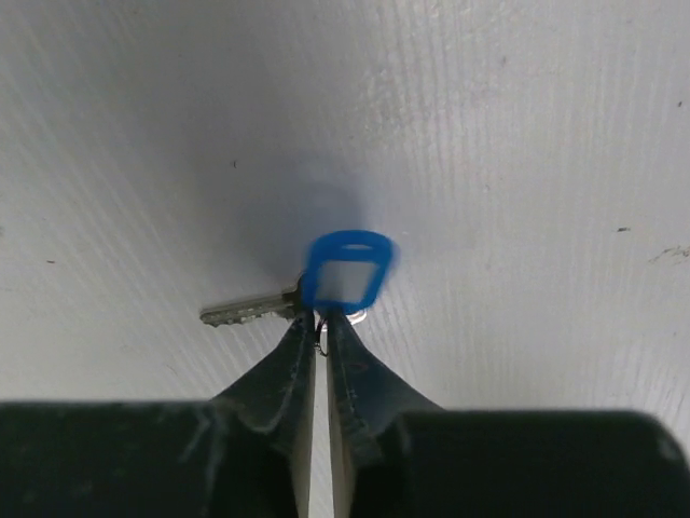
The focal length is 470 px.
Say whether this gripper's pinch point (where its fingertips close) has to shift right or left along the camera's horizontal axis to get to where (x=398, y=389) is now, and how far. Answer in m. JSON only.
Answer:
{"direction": "right", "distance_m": 0.017}

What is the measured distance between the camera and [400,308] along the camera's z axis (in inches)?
6.16

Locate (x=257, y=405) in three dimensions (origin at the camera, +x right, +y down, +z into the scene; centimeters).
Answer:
(-1.4, 2.3, 7.4)

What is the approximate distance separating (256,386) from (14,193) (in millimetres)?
91

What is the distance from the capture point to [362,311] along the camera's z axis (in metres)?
0.156

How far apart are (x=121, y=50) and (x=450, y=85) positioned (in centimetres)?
7.8

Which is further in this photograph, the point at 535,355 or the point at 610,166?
the point at 535,355

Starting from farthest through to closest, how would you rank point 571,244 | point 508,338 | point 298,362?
point 508,338, point 571,244, point 298,362

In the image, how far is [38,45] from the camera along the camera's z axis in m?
0.101

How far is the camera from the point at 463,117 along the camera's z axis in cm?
12.0

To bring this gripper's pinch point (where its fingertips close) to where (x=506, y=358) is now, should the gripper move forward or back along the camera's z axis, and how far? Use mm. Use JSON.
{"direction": "forward", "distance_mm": 27}

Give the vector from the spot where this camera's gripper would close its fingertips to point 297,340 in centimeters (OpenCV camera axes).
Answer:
(-0.4, 0.1, -3.7)

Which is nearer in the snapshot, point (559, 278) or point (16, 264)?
point (16, 264)

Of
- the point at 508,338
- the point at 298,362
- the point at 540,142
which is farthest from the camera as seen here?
the point at 508,338

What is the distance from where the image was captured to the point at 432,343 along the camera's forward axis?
16.8 cm

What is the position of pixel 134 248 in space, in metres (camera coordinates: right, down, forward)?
(-0.062, -0.003, 0.134)

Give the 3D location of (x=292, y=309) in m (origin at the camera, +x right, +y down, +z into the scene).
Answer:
(-0.017, 0.016, 0.152)

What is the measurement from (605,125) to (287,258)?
0.094 m

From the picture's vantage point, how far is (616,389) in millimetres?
193

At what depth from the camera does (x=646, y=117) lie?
0.410 feet

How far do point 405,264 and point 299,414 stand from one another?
84 mm

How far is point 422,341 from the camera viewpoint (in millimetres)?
167

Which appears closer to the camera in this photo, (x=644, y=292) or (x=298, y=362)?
(x=298, y=362)

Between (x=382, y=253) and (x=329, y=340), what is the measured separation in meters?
0.040

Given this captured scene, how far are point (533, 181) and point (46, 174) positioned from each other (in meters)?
0.132

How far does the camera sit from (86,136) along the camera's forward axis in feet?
0.372

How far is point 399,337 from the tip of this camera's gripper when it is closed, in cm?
3.2
